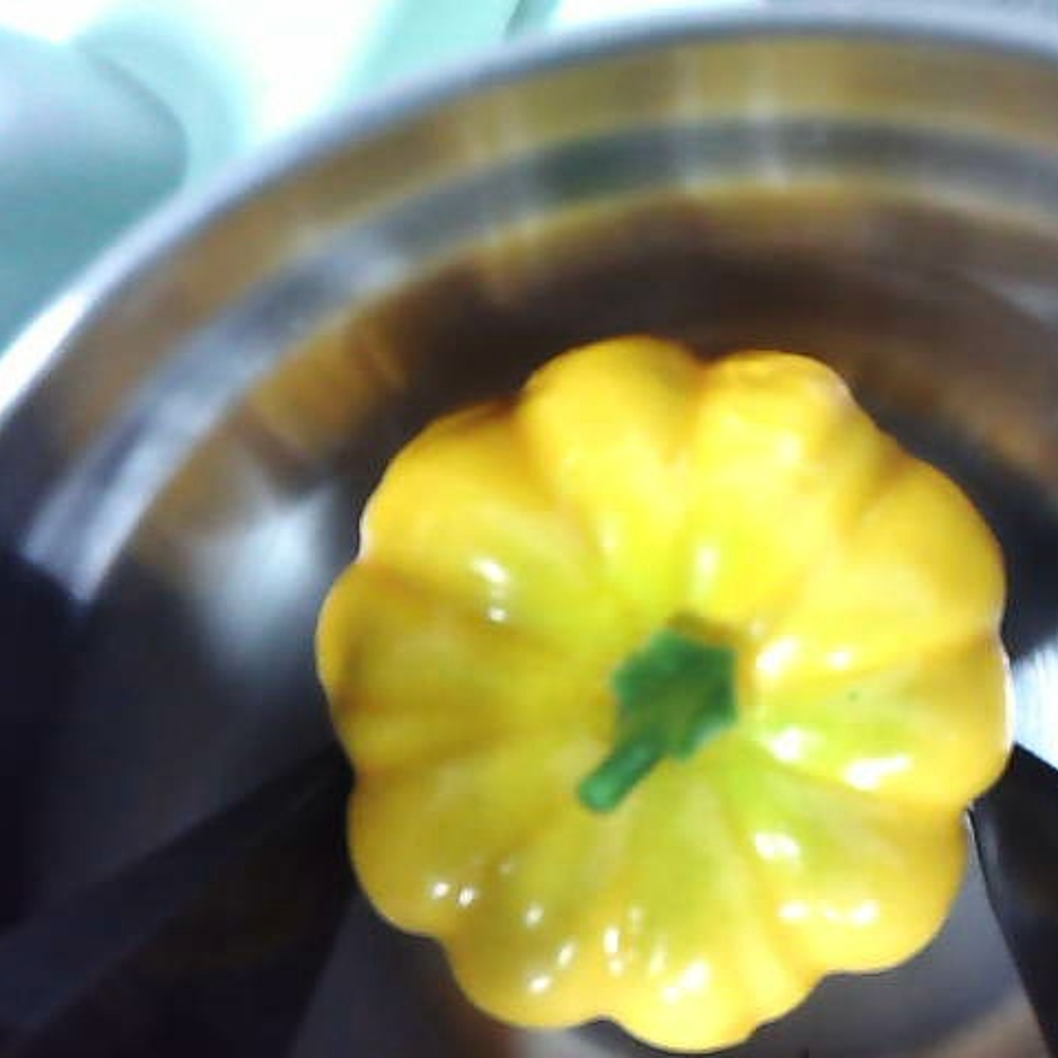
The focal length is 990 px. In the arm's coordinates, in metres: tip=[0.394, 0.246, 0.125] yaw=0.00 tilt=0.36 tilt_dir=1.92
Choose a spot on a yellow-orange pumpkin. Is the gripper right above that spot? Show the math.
Yellow-orange pumpkin: pixel (673, 682)
Where the gripper would land: (675, 764)
Gap right in the picture ≈ 0.002 m
Gap up in the picture ≈ 0.014 m
Picture right, in the arm's axes = (cos(yaw), sin(yaw)) = (cos(0.00), sin(0.00)) = (1.000, 0.000)
Picture up, in the arm's axes = (-sin(yaw), cos(yaw)) = (0.000, 1.000)
Move = gap right × picture right + gap up × picture up = 0.002 × (1.000, 0.000) + 0.014 × (0.000, 1.000) = (0.002, 0.014) m
Target = tip + move = (0.394, 0.246) + (0.002, 0.014) = (0.396, 0.260) m
Distance to move = √(0.002² + 0.014²) = 0.014 m
Lined up (within 0.02 m)? 0.014 < 0.02, so yes
